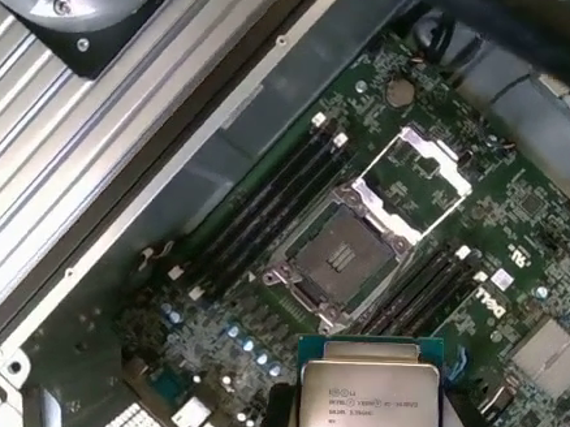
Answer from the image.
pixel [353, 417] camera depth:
15 cm
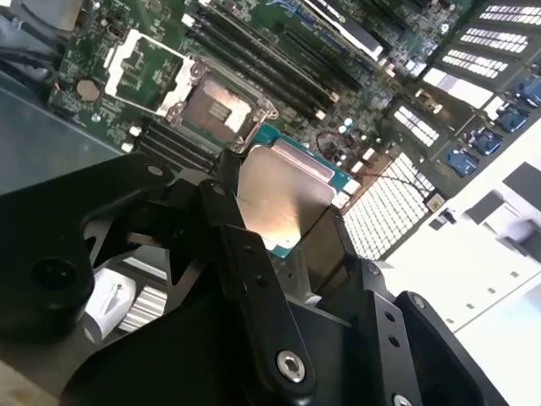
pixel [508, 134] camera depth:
24 cm
